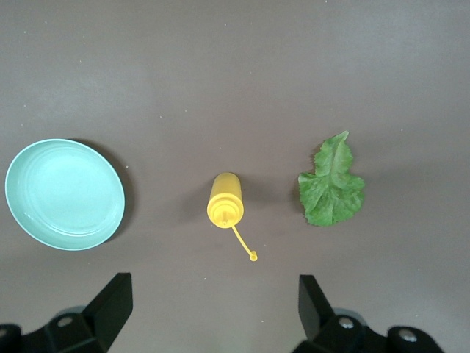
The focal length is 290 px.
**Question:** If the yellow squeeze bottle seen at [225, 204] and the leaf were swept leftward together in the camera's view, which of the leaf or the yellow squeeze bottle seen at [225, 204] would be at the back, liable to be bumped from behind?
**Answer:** the leaf

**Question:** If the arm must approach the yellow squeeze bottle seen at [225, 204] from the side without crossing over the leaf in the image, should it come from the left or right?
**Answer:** left

